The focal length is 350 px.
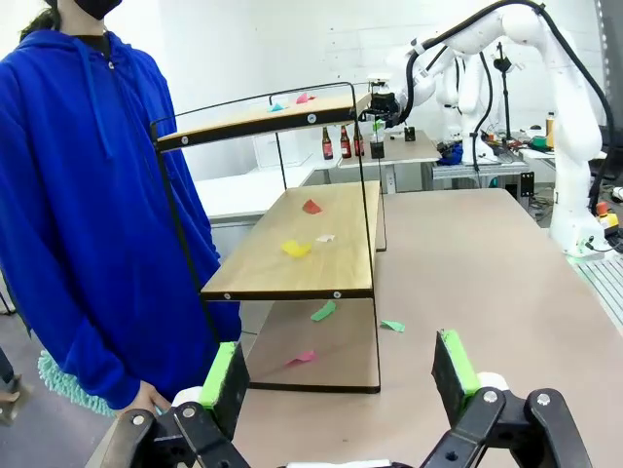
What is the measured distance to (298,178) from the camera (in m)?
1.595

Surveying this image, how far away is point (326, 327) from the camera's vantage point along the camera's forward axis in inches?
22.08

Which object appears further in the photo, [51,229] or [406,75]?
[406,75]

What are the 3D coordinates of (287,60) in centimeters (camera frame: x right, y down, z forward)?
(-27.5, -175.5, 315.6)

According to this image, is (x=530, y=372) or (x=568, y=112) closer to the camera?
(x=530, y=372)

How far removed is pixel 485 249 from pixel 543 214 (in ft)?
8.919

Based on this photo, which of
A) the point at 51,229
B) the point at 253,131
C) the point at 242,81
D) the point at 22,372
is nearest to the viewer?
the point at 253,131

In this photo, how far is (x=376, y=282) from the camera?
25.87 inches

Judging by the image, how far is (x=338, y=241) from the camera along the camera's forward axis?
18.33 inches

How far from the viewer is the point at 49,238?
423 millimetres

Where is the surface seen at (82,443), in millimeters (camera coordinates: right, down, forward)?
(-1079, 934, 1180)

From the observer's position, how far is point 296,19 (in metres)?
2.975

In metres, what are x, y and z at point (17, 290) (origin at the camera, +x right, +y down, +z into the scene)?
(-0.444, 0.073, 0.386)

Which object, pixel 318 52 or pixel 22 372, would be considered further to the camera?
pixel 318 52

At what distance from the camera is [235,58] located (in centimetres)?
259.3

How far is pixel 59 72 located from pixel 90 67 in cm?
5.1

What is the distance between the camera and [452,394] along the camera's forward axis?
106 mm

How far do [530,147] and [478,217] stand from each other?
1.885m

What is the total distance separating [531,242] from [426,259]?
0.257m

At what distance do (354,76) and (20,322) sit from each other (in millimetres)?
3767

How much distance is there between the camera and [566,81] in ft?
2.136

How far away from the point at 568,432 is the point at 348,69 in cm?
352.5

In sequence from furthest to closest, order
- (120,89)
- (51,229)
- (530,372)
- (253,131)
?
(120,89), (51,229), (530,372), (253,131)
